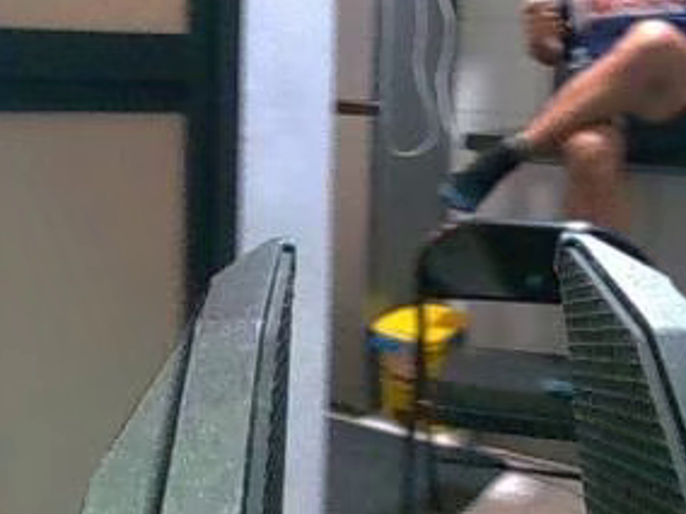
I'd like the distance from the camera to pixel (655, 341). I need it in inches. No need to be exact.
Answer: 3 inches.
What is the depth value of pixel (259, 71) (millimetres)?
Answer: 1131 millimetres.
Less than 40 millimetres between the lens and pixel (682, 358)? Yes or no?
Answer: No.
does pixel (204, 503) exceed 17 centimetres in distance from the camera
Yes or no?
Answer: No.
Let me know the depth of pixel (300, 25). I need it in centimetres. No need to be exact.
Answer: 118 centimetres.
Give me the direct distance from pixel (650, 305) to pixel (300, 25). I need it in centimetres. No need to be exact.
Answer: 113 centimetres.
